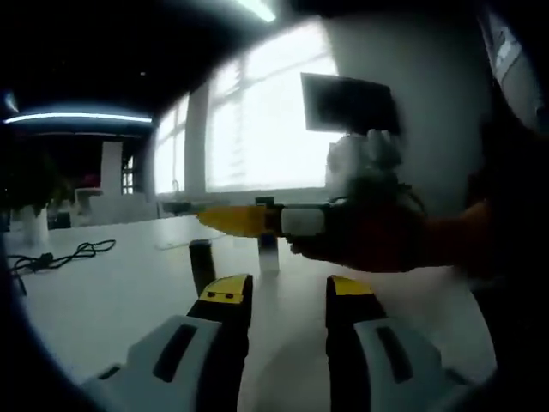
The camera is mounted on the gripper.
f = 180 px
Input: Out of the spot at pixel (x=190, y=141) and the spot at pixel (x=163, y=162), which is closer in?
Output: the spot at pixel (x=190, y=141)
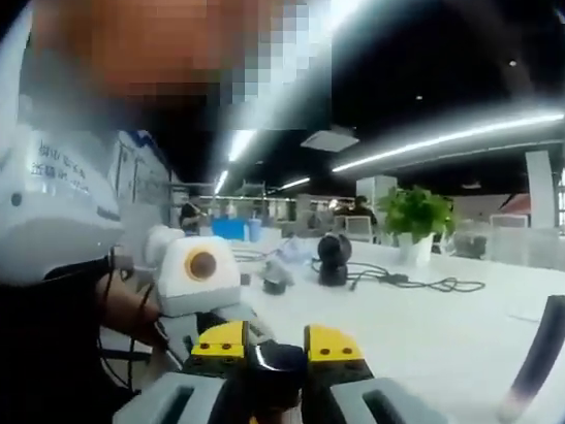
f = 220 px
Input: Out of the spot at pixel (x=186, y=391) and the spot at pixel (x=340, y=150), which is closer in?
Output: the spot at pixel (x=186, y=391)
